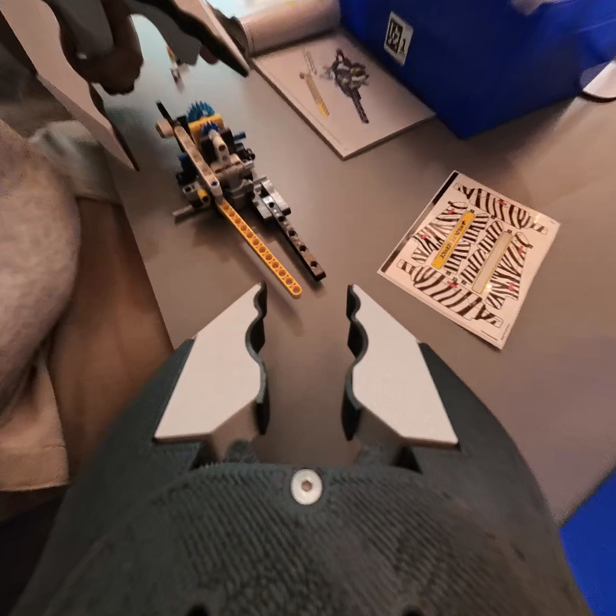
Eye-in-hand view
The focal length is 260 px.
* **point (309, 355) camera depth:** 18.3 centimeters.
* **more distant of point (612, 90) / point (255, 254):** Point (612, 90).
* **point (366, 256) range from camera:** 21.6 centimeters.
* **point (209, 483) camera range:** 5.0 centimeters.
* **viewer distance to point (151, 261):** 20.5 centimeters.
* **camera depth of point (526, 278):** 21.3 centimeters.
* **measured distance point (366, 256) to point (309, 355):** 9.6 centimeters.
